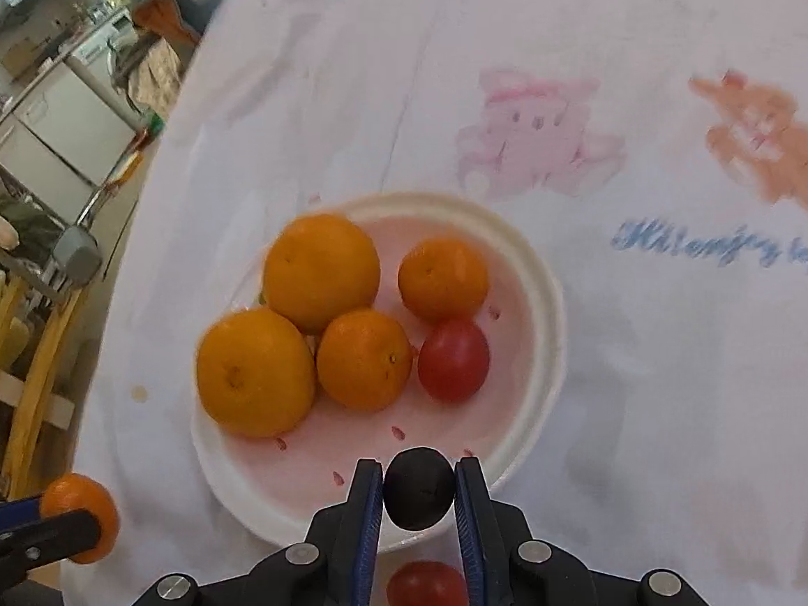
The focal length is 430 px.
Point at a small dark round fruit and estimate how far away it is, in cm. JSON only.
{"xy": [419, 487], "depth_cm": 11.5}
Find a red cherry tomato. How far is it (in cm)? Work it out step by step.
Location: (453, 359)
Opposite edges: (453, 320), (453, 405)
Span in pixels = 405 - 320 = 85 px
True span: about 3.7 cm
Depth = focal length * true span / span in pixels = 430 * 3.7 / 85 = 18.7 cm
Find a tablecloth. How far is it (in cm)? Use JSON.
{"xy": [750, 423], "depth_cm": 14.0}
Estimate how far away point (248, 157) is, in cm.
30.6
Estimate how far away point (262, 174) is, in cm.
29.7
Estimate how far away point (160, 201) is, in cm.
31.9
